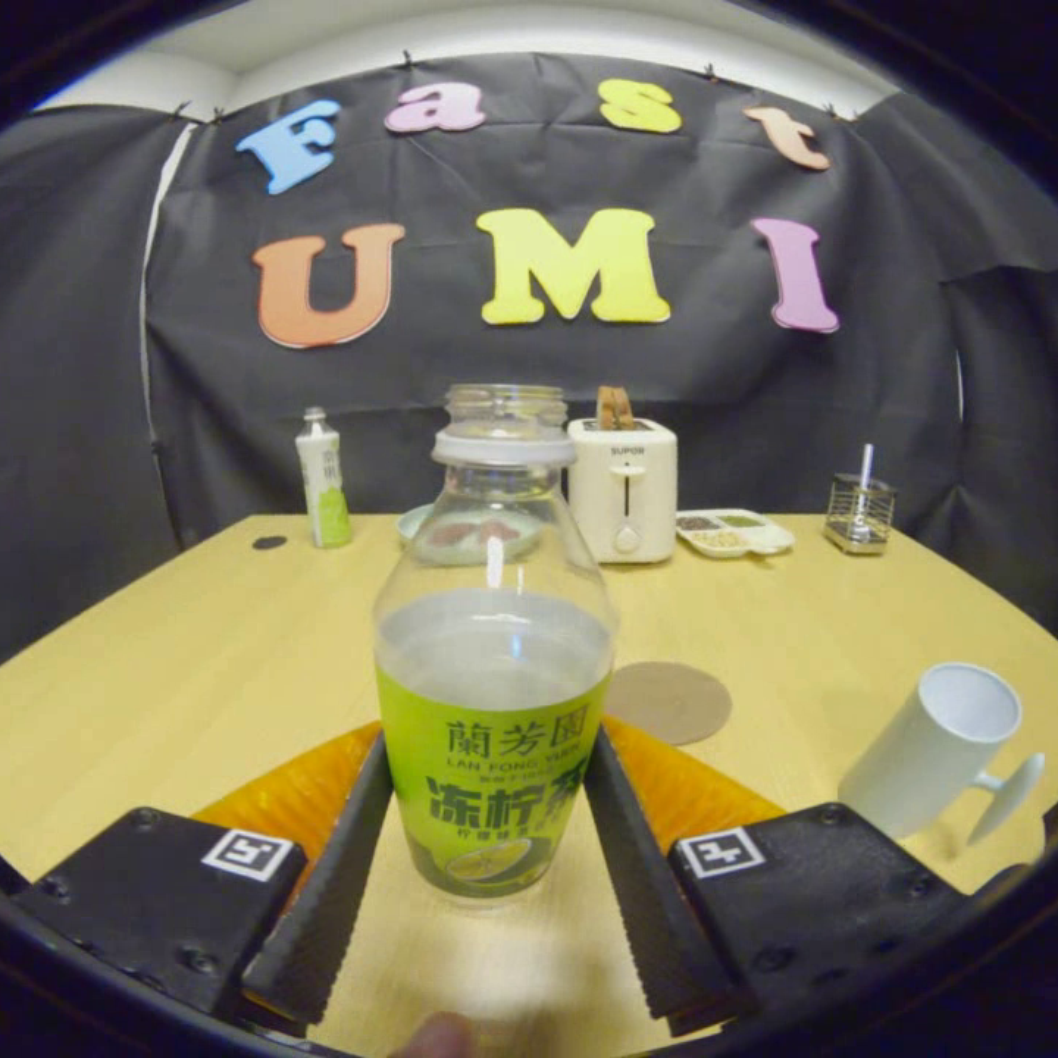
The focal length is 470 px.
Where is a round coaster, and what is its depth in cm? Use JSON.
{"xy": [666, 695], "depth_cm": 28.7}
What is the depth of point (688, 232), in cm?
64.1
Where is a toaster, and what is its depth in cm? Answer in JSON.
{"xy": [620, 479], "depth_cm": 48.6}
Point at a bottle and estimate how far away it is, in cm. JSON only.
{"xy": [497, 622], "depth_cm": 9.9}
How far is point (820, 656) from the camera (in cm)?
30.4
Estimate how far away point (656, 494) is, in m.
0.491
